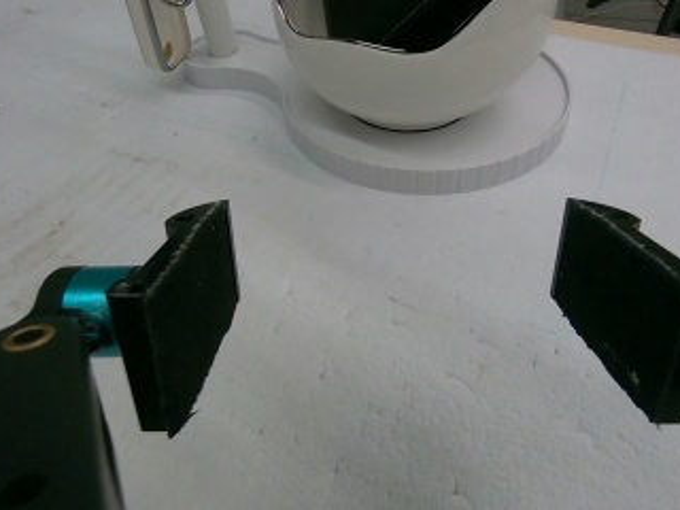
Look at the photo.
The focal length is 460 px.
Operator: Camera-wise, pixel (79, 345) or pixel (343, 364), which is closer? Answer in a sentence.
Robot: Pixel (79, 345) sits closer.
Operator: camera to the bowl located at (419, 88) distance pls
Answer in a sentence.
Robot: I'd estimate 19.3cm.
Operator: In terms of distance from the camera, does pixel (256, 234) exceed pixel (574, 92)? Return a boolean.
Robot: False
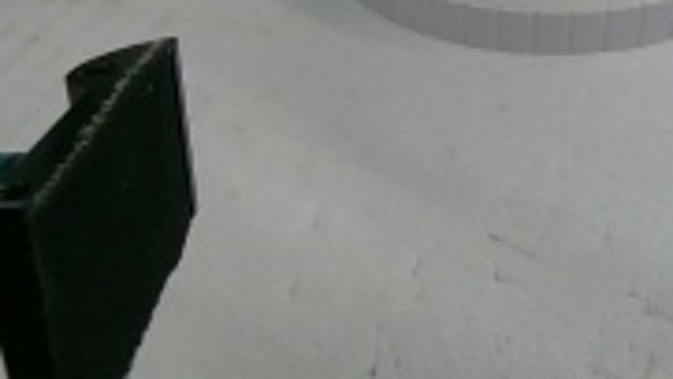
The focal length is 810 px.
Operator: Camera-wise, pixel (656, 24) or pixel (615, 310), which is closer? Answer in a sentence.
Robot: Pixel (615, 310) sits closer.
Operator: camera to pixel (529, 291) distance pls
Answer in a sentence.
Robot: I'd estimate 17.9cm.
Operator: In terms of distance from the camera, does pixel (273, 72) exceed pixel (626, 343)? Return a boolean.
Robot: True
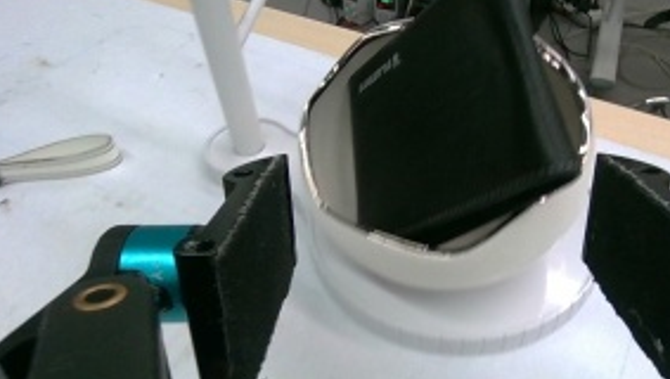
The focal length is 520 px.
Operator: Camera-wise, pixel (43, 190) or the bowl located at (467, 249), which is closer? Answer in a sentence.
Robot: The bowl located at (467, 249) sits closer.
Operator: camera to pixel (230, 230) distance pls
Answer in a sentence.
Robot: I'd estimate 8.3cm.
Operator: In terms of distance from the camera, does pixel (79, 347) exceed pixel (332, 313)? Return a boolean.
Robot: False
